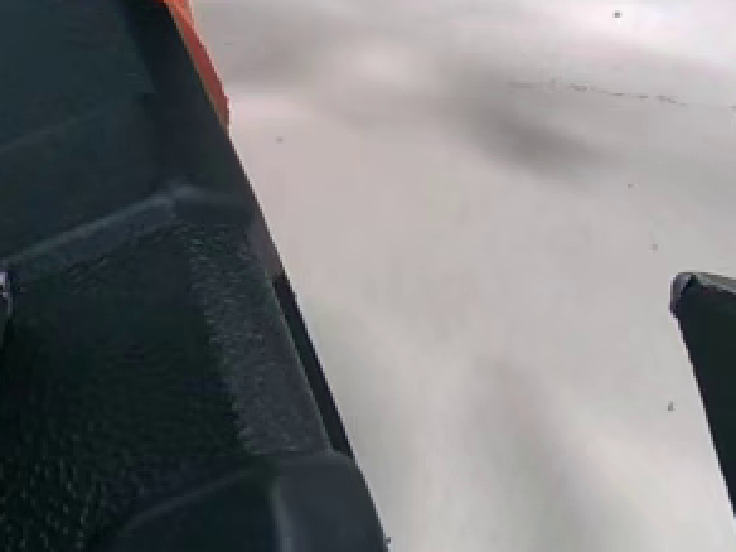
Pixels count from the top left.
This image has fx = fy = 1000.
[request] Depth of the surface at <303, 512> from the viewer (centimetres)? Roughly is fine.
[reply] It's 9cm away.
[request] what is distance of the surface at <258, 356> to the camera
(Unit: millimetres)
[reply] 102mm or so.
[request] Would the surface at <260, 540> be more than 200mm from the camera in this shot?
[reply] No
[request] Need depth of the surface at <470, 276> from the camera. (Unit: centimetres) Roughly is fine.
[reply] 17cm from the camera.
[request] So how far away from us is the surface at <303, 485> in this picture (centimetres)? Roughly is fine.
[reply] Maybe 9cm.
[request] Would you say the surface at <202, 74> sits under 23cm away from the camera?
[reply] Yes
